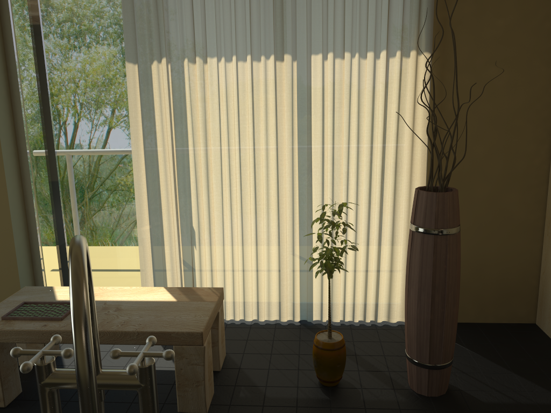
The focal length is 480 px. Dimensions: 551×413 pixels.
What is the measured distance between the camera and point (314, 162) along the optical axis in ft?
9.22

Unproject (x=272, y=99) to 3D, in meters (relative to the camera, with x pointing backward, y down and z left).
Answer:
(-2.75, -0.58, 0.02)

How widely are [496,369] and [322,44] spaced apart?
6.42 ft

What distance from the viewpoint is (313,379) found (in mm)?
2401

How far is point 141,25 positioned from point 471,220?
87.9 inches

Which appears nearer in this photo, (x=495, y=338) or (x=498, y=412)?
(x=498, y=412)

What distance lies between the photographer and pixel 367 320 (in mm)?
2959

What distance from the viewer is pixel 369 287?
2917 millimetres

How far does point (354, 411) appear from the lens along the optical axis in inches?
84.6

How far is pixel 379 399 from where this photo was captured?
2.23 m

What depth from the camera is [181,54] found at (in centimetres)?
273

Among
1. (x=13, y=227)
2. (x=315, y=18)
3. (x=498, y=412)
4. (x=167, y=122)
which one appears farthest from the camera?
(x=13, y=227)

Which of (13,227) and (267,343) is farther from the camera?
(13,227)

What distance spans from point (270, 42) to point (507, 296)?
2079 mm

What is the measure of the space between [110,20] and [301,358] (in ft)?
7.56

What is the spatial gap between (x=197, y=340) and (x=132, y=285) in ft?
4.42

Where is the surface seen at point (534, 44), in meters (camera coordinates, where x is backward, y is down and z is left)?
(-2.62, -0.85, -1.42)

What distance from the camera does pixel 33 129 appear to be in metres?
3.10

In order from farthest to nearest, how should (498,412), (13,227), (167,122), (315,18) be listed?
(13,227)
(167,122)
(315,18)
(498,412)

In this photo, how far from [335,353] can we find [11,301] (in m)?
1.66

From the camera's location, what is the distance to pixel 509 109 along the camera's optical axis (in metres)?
2.70

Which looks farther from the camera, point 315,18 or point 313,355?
point 315,18

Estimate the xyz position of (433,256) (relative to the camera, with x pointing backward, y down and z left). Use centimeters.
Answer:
(-208, 25, -69)
